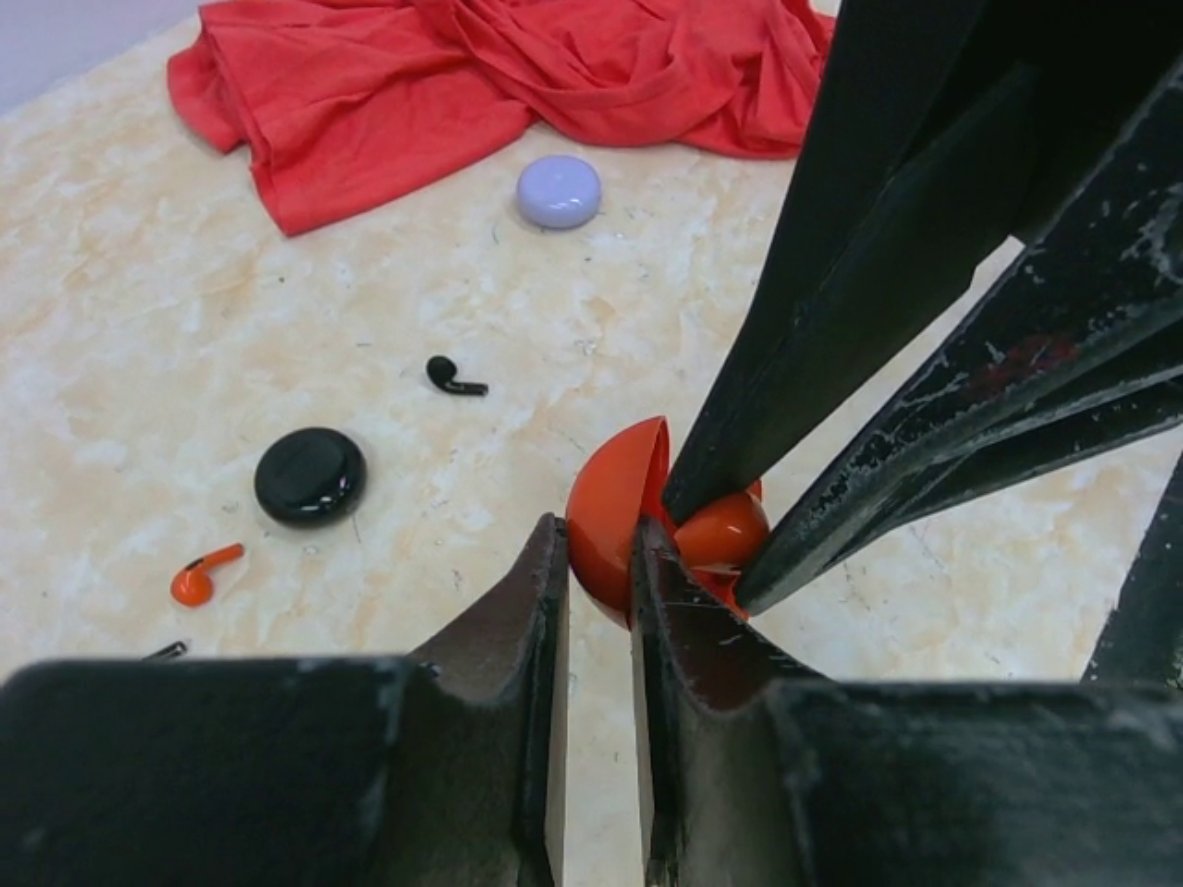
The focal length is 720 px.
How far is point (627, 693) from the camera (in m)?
0.290
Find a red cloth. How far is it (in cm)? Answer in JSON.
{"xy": [359, 100], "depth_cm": 44.7}
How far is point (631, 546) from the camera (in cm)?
13.6
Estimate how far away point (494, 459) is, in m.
0.346
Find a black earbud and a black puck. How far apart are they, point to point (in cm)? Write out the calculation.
Black earbud: at (440, 368), depth ≈ 35.9 cm
Black puck: at (309, 475), depth ≈ 32.0 cm
Gap in the image plane ≈ 7.2 cm
Depth gap = 35.9 - 32.0 = 3.9 cm
Total distance = √(gap in the image plane² + depth gap²) = √(7.2² + 3.9²) = 8.2 cm
